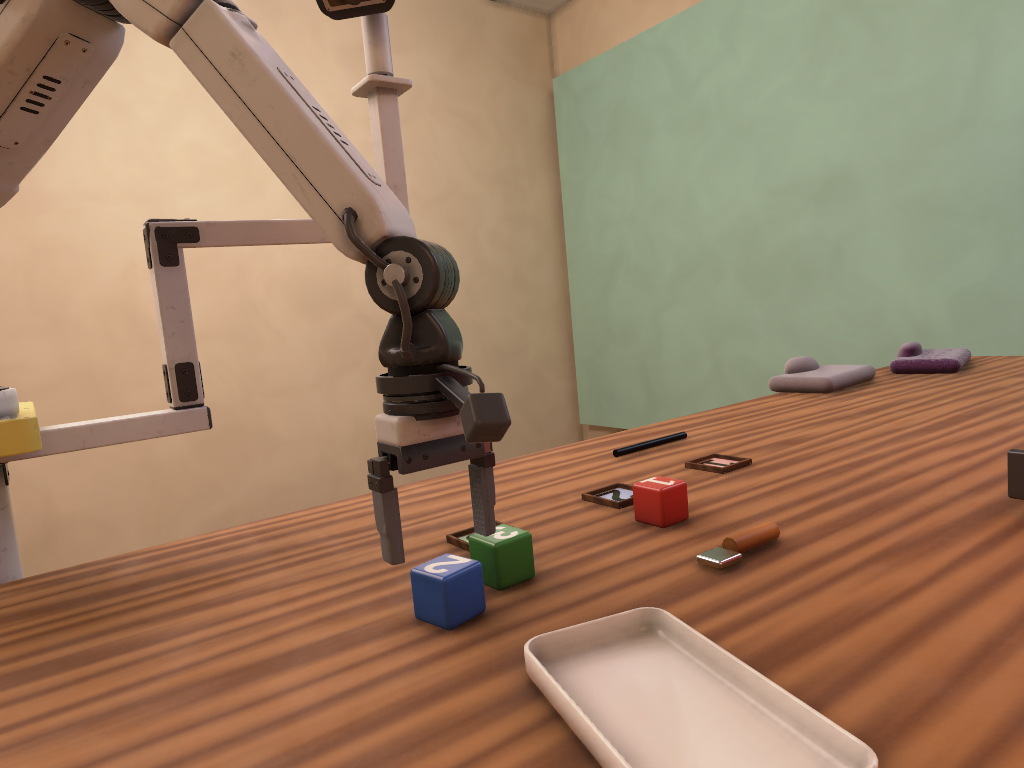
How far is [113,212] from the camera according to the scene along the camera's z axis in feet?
10.972

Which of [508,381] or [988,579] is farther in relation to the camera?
[508,381]

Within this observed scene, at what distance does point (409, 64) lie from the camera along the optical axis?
4.264 meters

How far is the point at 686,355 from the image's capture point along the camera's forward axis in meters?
4.177

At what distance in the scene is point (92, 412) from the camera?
3319 millimetres

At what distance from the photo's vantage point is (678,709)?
358 mm

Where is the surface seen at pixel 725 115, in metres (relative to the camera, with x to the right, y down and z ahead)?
(1.183, -1.488, 3.734)

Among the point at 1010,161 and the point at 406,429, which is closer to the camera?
the point at 406,429

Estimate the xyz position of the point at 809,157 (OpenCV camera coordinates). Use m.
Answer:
(1.494, -1.138, 3.384)

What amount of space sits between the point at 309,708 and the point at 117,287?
11.688ft

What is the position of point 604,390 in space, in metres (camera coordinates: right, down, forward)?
(0.661, 0.046, 4.813)

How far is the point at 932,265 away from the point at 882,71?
91.3cm

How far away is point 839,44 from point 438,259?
3.517 metres

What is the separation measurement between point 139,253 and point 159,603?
336.1 centimetres

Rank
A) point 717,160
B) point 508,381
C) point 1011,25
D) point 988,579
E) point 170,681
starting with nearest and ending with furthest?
point 170,681, point 988,579, point 1011,25, point 717,160, point 508,381

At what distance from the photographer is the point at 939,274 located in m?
2.982

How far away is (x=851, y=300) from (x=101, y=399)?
3.735m

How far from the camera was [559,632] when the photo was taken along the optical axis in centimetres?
42.1

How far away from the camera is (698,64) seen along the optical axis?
3.830 m

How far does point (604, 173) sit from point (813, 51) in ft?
4.970

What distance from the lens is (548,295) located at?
498.6cm

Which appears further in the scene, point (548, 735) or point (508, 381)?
point (508, 381)

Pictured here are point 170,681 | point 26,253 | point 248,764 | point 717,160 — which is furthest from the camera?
point 717,160
